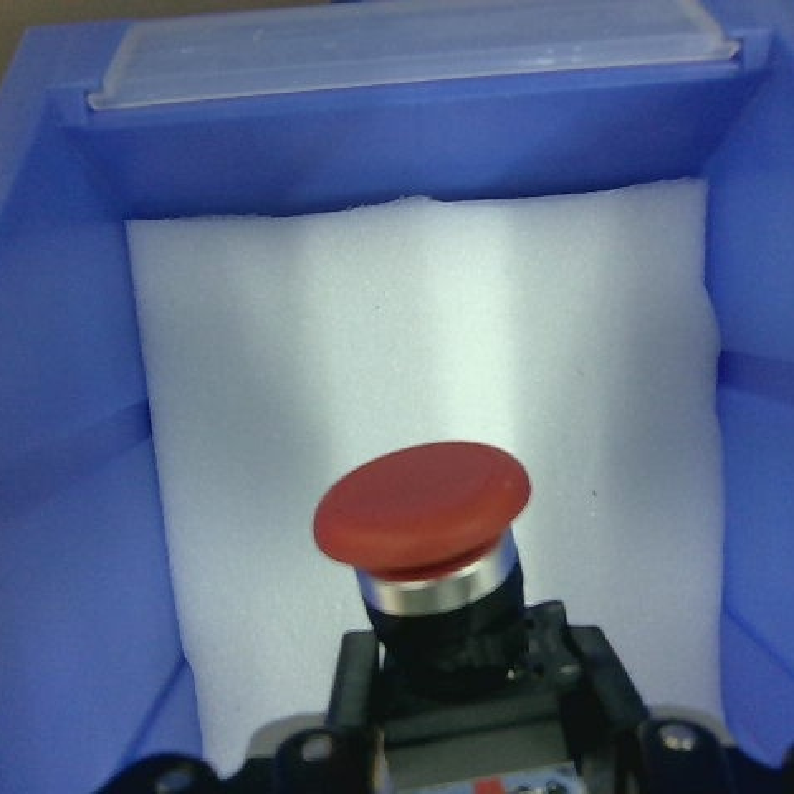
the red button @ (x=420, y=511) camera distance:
5.4 in
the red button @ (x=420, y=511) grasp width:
1.6 in
